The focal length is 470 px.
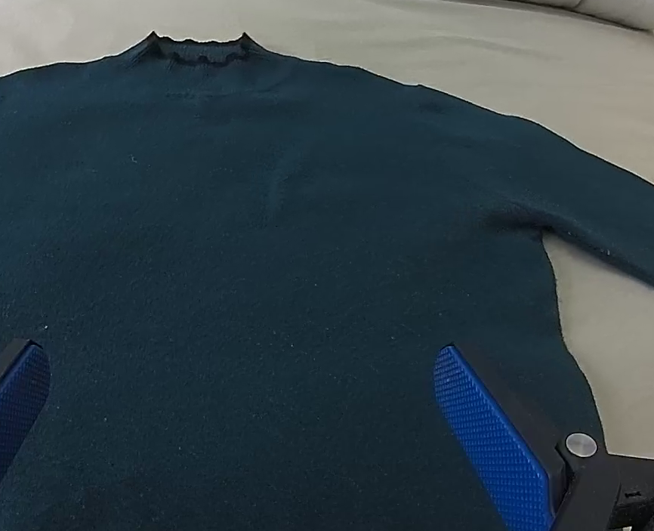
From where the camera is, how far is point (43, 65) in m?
0.348

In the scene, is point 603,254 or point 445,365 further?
point 603,254

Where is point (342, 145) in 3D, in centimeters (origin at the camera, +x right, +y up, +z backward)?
(1.2, 8.5, -32.7)

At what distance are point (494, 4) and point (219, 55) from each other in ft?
1.351

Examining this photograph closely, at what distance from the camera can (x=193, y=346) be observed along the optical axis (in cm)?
22.3

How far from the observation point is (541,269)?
0.281 m

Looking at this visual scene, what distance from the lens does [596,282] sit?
293 mm

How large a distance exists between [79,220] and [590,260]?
34.9cm

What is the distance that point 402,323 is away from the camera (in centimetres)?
24.9

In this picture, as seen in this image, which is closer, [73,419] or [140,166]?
[73,419]

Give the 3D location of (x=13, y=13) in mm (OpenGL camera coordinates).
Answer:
(-370, 303, -409)

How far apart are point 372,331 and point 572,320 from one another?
139 mm

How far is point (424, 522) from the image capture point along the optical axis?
7.48 inches

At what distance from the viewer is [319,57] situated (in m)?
0.403

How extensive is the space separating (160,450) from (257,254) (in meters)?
0.120

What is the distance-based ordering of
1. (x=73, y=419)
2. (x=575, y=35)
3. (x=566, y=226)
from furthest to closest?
1. (x=575, y=35)
2. (x=566, y=226)
3. (x=73, y=419)

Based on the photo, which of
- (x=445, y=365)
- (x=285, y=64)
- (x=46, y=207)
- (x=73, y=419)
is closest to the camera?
(x=445, y=365)

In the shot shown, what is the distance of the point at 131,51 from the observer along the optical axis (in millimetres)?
364

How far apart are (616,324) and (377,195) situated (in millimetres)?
193

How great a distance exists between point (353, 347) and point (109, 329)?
0.125 meters

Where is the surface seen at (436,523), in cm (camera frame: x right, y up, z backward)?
(5.6, -12.0, -19.0)

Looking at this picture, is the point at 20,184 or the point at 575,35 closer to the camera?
the point at 20,184

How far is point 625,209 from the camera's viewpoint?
1.077 ft
